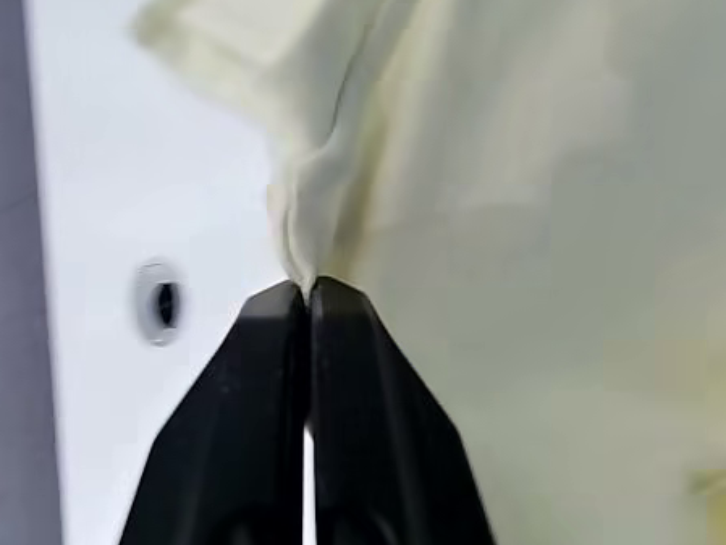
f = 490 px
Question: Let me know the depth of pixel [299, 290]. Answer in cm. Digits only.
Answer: 9.0

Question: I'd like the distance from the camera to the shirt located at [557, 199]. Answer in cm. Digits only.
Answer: 16.9

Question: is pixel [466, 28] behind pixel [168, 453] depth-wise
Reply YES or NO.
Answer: YES

